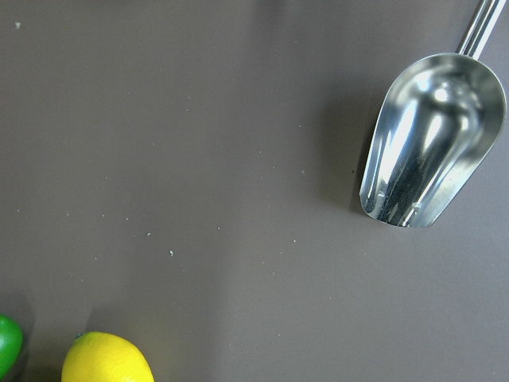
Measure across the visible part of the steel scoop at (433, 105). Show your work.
Real span ≈ 9.4 cm
Edges: (396, 79), (491, 146)
Apparent span = √((491 - 396)² + (146 - 79)²) = 116 px
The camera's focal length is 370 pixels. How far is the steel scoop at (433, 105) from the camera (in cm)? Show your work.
Depth = focal length · real span / apparent span = 370 · 9.4 / 116 = 30.0 cm
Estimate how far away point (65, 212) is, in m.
0.339
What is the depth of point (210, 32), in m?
0.338
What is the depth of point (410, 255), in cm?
33.4
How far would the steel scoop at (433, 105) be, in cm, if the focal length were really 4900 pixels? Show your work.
Depth = focal length · real span / apparent span = 4900 · 9.4 / 116 = 397.1 cm
